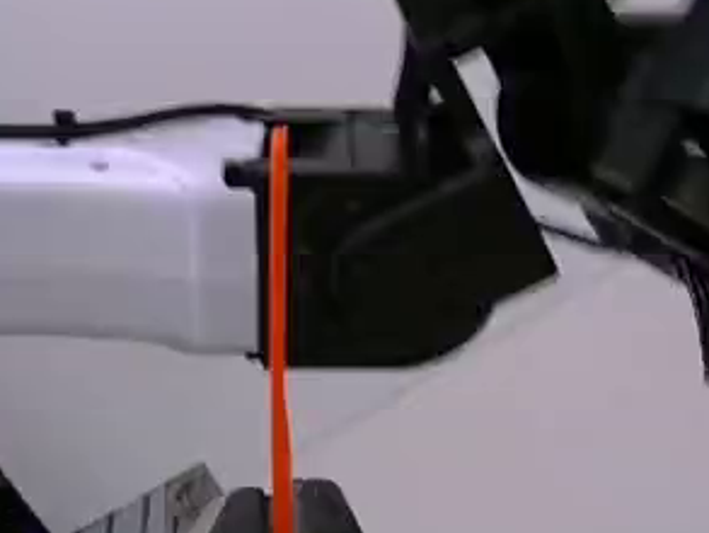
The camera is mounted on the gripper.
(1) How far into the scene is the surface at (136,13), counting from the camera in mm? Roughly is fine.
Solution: 743
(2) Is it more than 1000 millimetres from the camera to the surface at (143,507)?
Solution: no
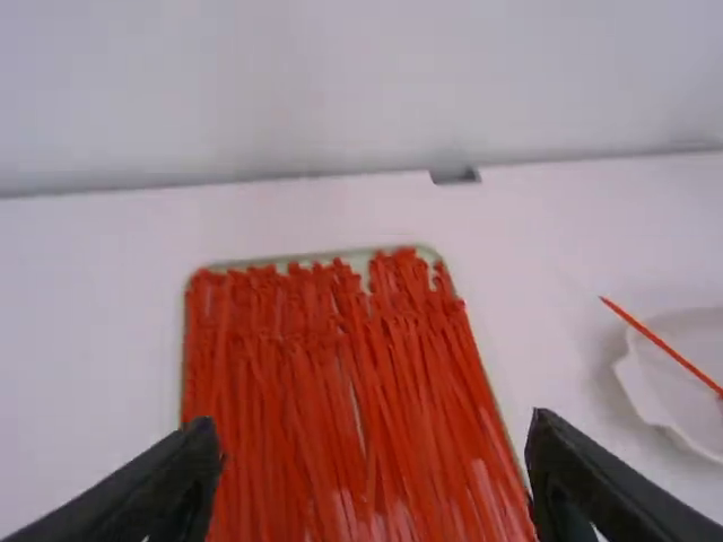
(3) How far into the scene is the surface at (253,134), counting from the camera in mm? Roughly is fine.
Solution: 501
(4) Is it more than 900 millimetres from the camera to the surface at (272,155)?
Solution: no
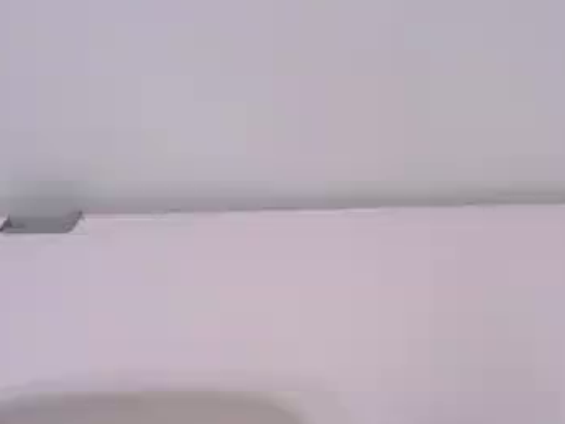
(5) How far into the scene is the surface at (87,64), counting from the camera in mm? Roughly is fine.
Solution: 550
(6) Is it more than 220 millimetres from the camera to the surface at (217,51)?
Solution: yes
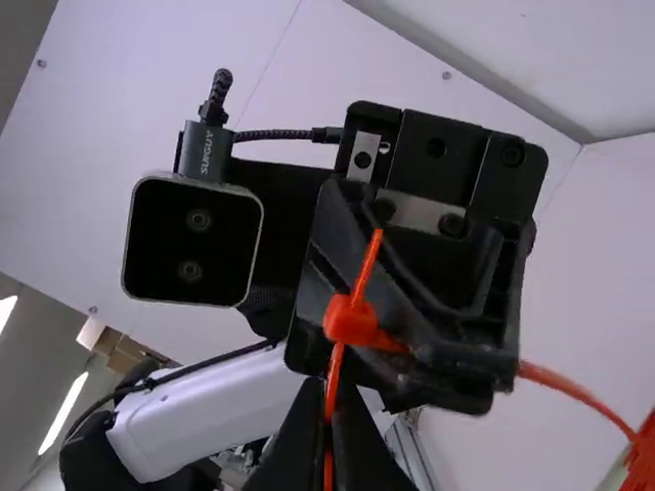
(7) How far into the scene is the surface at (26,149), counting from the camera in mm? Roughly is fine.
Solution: 752
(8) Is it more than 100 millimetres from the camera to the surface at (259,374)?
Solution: yes
